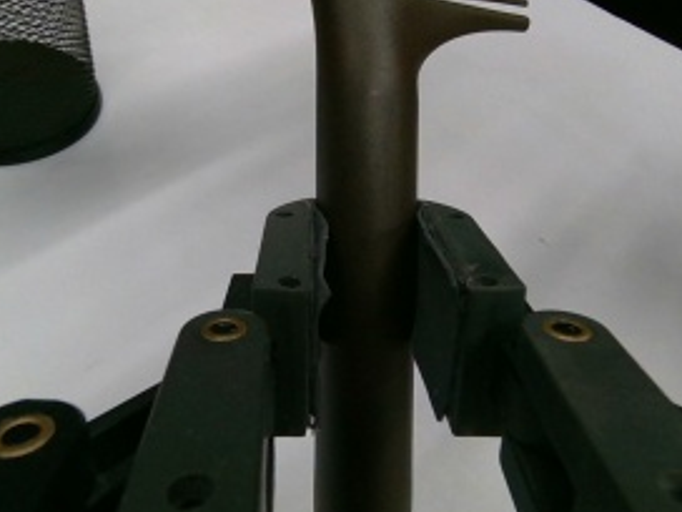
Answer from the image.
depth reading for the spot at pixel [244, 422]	53 millimeters
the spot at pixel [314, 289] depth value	75 millimeters
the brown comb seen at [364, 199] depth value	87 millimeters
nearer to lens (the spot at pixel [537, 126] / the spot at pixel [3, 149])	the spot at pixel [3, 149]
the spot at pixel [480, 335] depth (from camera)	73 millimeters
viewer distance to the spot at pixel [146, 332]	194 millimeters
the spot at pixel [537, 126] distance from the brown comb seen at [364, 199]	269 millimeters
